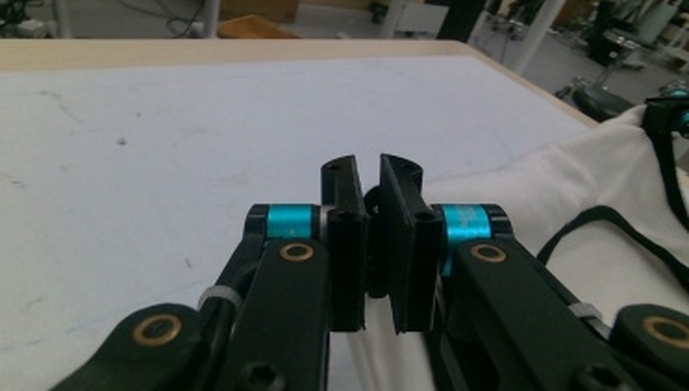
which farther pixel <423, 234> or pixel <291, 158>:
Pixel <291, 158>.
farther-by pixel <99, 241> vs pixel <569, 356>:
13.4 cm.
distance camera to pixel <376, 378>:
17.6 cm.
nearest pick (pixel <104, 306>, pixel <410, 277>):
Pixel <410, 277>.
pixel <569, 356> to pixel <376, 378> straight line:
13.9 cm.
